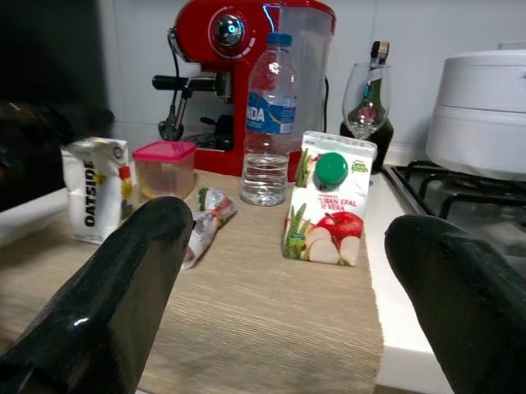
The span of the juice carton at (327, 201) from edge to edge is 6.5 cm.
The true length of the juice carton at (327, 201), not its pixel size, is 11.7 cm.
